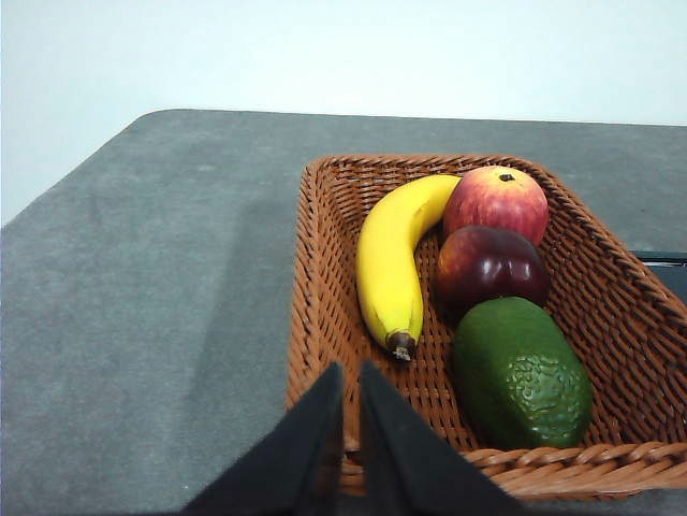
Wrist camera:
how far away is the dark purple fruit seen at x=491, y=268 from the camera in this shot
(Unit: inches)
10.6 inches.
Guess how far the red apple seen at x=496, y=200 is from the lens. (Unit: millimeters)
317 millimeters.
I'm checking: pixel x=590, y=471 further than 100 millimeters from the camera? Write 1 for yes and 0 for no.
1
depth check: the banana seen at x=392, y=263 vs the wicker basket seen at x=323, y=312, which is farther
The banana.
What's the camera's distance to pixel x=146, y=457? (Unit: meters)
0.229 meters.
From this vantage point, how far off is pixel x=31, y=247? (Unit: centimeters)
37.7 centimeters.
